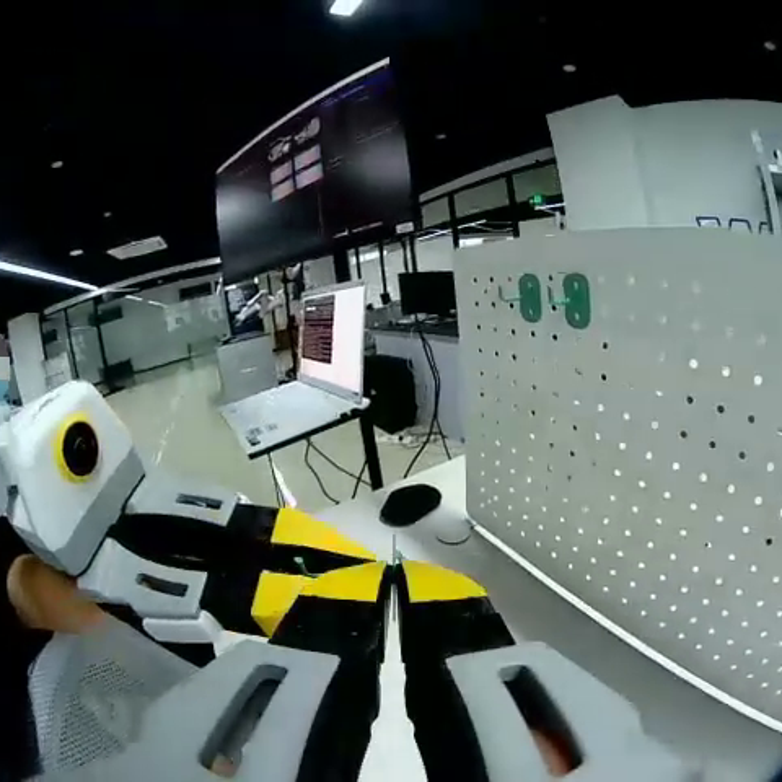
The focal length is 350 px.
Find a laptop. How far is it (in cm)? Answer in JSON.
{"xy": [285, 414], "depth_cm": 71.5}
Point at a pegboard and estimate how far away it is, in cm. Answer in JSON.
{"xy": [676, 455], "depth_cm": 18.1}
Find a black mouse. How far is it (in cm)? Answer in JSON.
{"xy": [408, 504], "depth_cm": 52.1}
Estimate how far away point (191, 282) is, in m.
4.711
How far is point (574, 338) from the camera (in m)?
0.251
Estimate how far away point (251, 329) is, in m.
4.462
